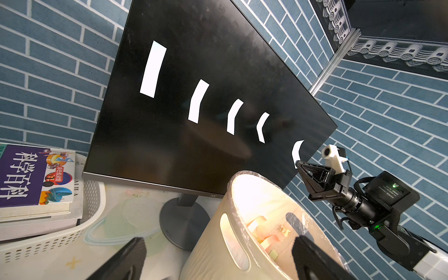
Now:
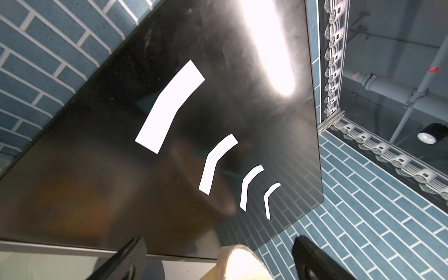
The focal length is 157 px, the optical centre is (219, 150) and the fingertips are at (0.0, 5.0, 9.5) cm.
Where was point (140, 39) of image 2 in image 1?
[126, 41]
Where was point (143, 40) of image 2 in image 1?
[127, 40]
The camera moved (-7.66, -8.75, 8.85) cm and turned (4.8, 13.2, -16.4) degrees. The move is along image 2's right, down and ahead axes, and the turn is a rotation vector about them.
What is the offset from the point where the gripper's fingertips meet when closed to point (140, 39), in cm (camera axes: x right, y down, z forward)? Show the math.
In image 1: (126, 41)
Lens distortion: small, but non-square pixels can throw off triangulation
Depth by eye ≈ 10.5 cm
Right of the camera ≈ -5.2 cm
Down from the camera ≈ -7.0 cm
From the fingertips = (right, down, depth) - fingertips = (-5.2, -7.0, 10.5) - (0.0, 5.0, 9.5) = (-5.2, -12.0, 1.0) cm
Would the fingertips close on that exact spot? no
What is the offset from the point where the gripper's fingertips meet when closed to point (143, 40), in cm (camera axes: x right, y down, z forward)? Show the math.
In image 1: (127, 40)
Lens distortion: small, but non-square pixels can throw off triangulation
Depth by eye ≈ 10.5 cm
Right of the camera ≈ -5.0 cm
Down from the camera ≈ -6.9 cm
From the fingertips = (right, down, depth) - fingertips = (-5.0, -6.9, 10.5) - (0.0, 5.0, 9.5) = (-5.0, -11.9, 1.0) cm
Would the fingertips close on that exact spot? no
